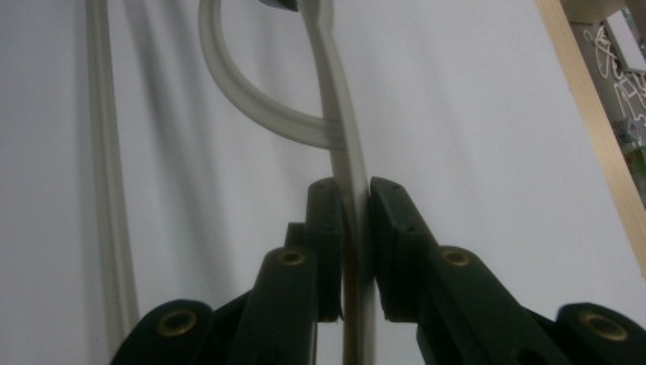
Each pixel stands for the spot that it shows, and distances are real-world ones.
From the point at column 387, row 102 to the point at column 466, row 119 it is 7.9 centimetres.
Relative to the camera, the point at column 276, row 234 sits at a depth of 19.8 centimetres.
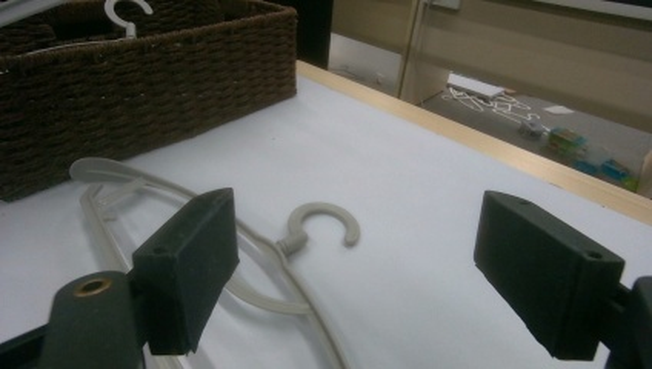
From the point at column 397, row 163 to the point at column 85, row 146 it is 33.4 centimetres.
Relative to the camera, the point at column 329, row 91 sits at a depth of 54.5 centimetres.
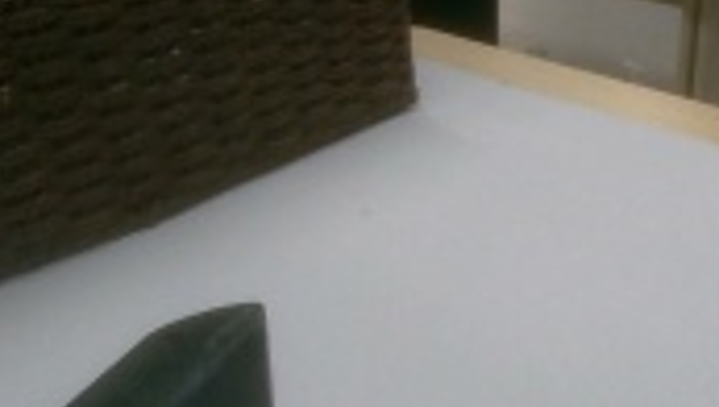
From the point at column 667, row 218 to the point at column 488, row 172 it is 9.9 centimetres.
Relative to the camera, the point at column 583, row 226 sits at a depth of 41.0 centimetres.
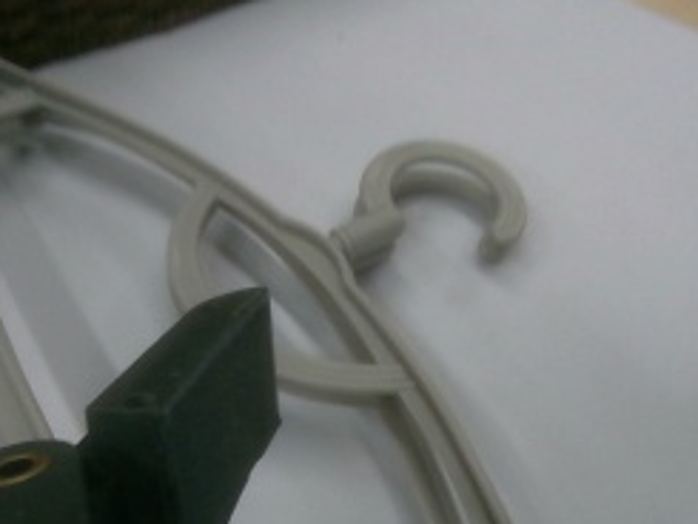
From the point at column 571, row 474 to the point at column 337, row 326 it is 9.0 centimetres.
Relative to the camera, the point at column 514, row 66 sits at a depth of 33.8 centimetres.
